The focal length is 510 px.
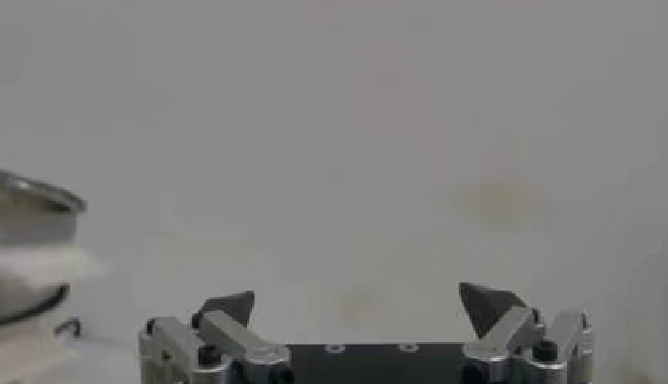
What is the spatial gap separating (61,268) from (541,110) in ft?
1.97

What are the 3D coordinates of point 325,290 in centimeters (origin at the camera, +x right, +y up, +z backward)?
(-1.1, -13.2, -69.0)

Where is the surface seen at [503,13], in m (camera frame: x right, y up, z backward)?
(0.230, 0.243, -0.684)

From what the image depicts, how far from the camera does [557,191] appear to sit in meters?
0.69

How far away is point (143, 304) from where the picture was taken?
0.69 metres

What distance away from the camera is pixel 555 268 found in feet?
2.26

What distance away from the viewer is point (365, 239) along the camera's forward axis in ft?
2.26

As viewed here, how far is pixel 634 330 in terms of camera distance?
691 mm

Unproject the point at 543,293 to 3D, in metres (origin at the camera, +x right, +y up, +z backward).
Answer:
(0.284, -0.137, -0.690)

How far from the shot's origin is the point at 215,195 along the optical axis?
69.1cm

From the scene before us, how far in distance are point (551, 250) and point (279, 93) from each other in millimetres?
424

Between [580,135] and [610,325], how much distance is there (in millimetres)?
261

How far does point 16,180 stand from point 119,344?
0.967 feet

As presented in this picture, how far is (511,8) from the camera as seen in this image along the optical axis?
26.92 inches

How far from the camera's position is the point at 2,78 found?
71.1 centimetres

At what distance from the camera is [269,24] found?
696 millimetres

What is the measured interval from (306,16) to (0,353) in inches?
21.07

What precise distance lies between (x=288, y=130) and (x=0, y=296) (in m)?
0.42
